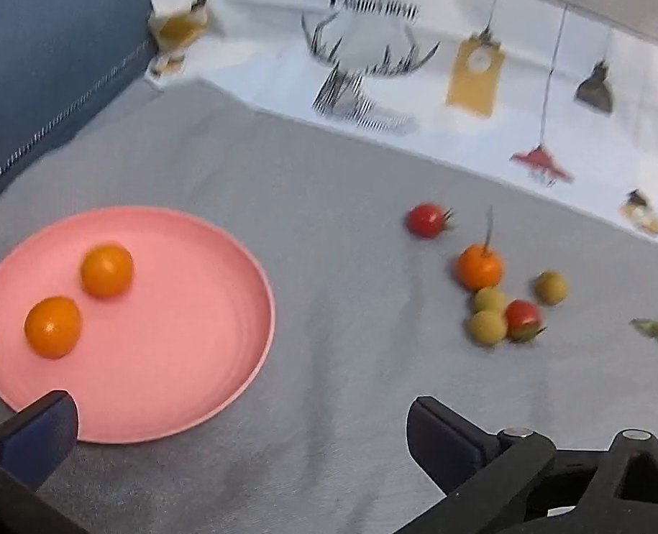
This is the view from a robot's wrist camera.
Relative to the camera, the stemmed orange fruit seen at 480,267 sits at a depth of four hundred twenty-six millimetres.
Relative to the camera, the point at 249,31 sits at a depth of six hundred sixty-nine millimetres.
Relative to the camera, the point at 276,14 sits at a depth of six hundred fifty-nine millimetres.
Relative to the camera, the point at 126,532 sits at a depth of two hundred fifty millimetres.
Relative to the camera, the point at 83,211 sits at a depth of three hundred ninety-nine millimetres.
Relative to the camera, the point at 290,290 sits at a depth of four hundred three millimetres.
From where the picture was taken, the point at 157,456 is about two hundred eighty-six millimetres away.
